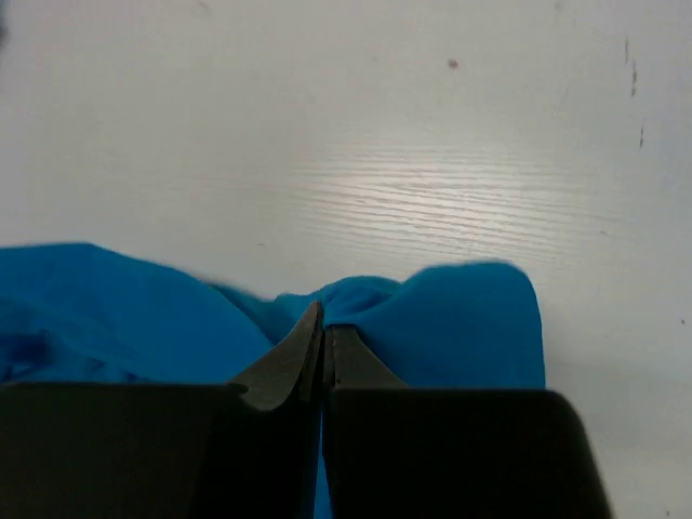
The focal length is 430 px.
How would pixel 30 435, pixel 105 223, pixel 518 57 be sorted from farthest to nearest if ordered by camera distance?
1. pixel 105 223
2. pixel 518 57
3. pixel 30 435

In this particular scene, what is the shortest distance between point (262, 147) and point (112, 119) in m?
0.146

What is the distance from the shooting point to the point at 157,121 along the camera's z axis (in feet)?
1.144

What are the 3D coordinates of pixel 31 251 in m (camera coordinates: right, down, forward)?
(-0.261, -0.012, 0.348)

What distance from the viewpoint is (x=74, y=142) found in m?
0.372

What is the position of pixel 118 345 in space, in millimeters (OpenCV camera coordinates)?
(-175, 61, 322)

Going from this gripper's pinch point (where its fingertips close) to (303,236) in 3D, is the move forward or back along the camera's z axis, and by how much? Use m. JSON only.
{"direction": "forward", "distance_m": 0.163}

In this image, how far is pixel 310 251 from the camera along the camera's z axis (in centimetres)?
31.1

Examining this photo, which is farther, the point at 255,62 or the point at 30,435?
the point at 255,62

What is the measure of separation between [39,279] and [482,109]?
0.362 metres

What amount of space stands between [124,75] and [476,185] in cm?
30.7

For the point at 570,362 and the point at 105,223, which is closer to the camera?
the point at 570,362

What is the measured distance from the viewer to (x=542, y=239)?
0.887 feet

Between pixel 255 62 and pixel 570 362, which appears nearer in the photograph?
pixel 570 362

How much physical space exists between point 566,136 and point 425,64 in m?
0.106

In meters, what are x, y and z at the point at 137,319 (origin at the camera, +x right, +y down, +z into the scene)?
(-0.159, 0.041, 0.320)

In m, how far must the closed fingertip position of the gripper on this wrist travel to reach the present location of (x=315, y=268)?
0.162

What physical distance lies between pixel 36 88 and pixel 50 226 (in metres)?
0.130

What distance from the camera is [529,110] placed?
27.4 cm

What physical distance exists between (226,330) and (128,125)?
201 mm

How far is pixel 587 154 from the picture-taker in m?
0.265

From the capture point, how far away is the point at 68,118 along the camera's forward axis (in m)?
0.374

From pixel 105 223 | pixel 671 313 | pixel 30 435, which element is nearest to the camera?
pixel 30 435

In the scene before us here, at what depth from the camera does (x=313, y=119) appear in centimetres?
31.3

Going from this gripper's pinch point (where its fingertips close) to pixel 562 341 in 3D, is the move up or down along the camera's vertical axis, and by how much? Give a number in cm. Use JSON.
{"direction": "down", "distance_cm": 3.1}

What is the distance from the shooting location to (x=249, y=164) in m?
0.325

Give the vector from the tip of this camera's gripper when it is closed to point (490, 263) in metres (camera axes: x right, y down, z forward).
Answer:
(0.101, -0.018, 0.129)
